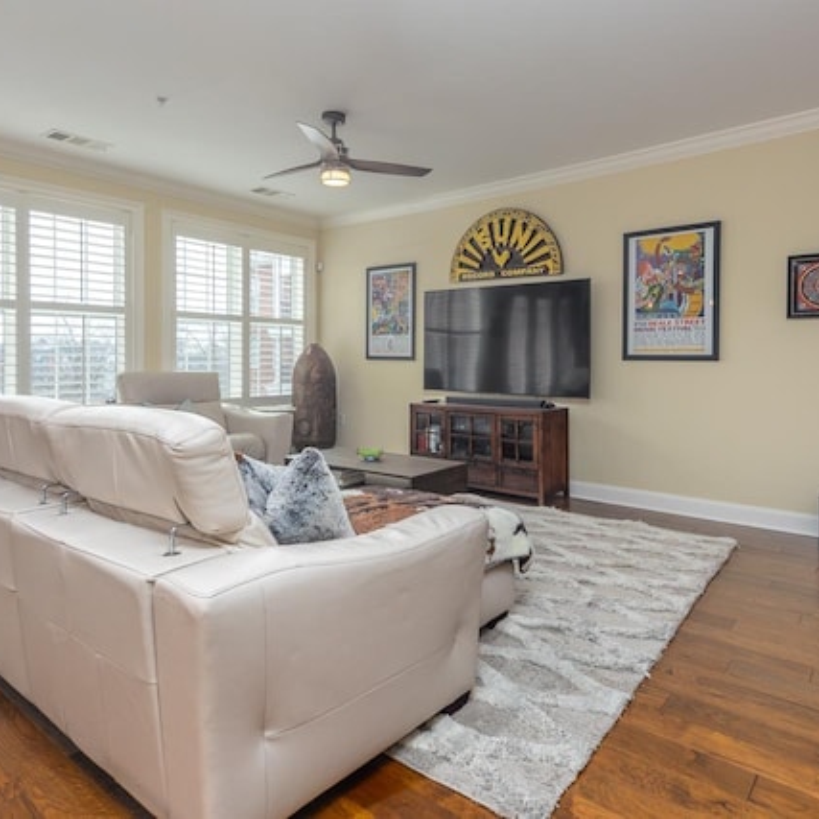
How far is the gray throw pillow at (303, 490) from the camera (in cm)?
168.8
